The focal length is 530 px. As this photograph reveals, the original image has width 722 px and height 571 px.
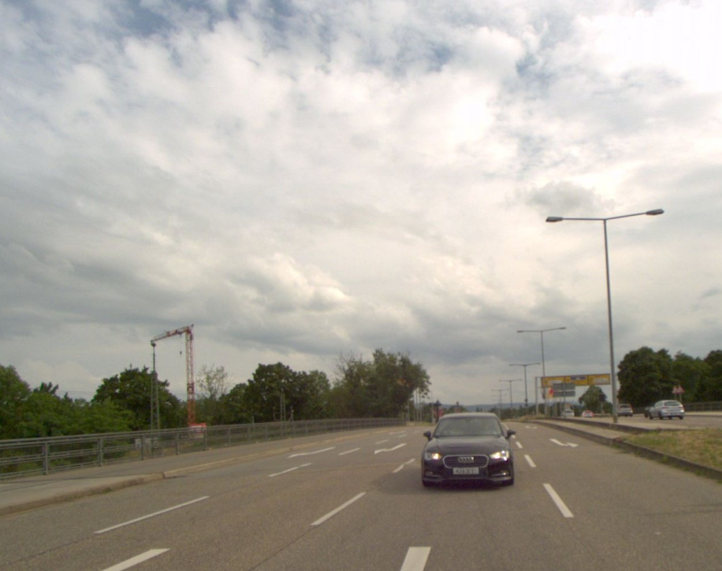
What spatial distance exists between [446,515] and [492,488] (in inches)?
104

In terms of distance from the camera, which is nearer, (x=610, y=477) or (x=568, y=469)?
(x=610, y=477)

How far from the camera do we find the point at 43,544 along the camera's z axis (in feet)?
25.3

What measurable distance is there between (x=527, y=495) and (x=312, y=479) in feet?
19.9

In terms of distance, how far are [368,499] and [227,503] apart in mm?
2869

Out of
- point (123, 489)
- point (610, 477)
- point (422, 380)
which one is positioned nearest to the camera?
point (610, 477)

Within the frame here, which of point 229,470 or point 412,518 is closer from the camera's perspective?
point 412,518

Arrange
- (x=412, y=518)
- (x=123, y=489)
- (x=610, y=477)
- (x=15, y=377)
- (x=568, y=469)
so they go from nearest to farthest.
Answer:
1. (x=412, y=518)
2. (x=610, y=477)
3. (x=568, y=469)
4. (x=123, y=489)
5. (x=15, y=377)

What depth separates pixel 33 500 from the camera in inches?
450

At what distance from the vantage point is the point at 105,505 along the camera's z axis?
11125 mm

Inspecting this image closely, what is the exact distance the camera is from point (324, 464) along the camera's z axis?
1640 cm

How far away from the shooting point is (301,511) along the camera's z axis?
856 centimetres

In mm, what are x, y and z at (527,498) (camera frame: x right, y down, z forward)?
(2856, 3559, 8190)

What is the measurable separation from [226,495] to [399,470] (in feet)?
14.8

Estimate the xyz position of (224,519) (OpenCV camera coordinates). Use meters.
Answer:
(-2.23, 3.81, 8.45)

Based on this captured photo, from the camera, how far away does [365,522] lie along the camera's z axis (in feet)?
23.9

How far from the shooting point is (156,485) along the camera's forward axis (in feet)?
45.4

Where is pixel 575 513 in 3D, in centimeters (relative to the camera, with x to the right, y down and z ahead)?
(312, 323, 680)

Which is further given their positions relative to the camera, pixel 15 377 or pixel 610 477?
pixel 15 377

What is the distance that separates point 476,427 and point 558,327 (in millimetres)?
50257

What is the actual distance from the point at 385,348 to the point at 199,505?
60.9m

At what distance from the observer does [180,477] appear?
15009 millimetres

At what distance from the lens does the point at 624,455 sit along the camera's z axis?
545 inches
